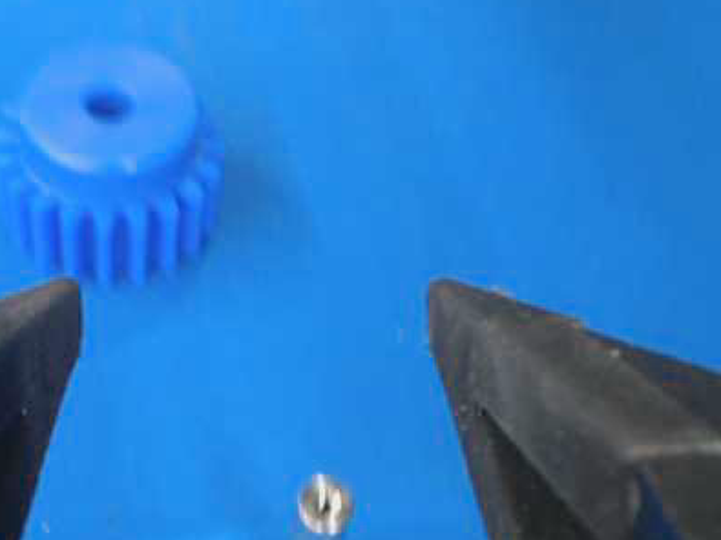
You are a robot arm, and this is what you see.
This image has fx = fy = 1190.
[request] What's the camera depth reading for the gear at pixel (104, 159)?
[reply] It's 0.299 meters away.
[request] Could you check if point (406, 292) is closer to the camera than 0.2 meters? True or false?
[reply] false
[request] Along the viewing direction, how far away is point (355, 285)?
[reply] It's roughly 0.340 meters from the lens.
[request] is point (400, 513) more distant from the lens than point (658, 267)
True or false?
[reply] false
